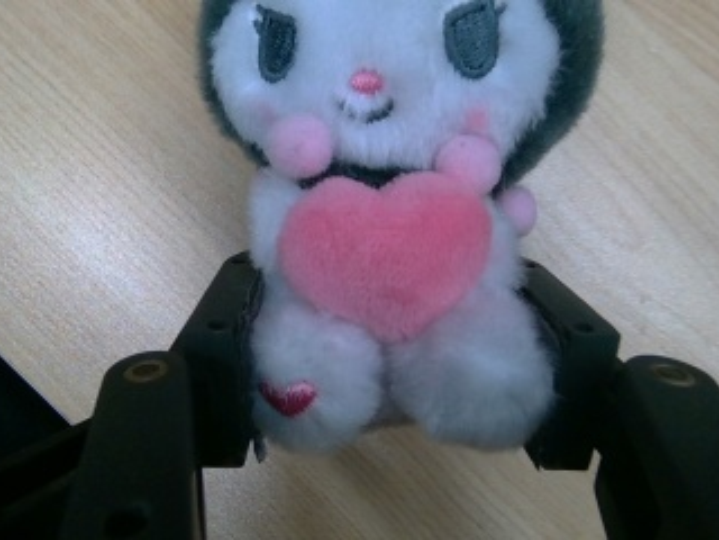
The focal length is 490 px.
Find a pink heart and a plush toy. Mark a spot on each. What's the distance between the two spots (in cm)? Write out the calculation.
Pink heart: pixel (383, 248), depth ≈ 6.1 cm
Plush toy: pixel (396, 102), depth ≈ 6.6 cm
Difference in the image plane ≈ 2.0 cm
Depth difference = 6.6 − 6.1 = 0.5 cm
Total distance = √(difference in the image plane² + depth difference²) = √(2.0² + 0.5²) = 2.1 cm
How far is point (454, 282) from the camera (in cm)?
6.4
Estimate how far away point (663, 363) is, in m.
0.072
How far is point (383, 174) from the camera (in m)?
0.069
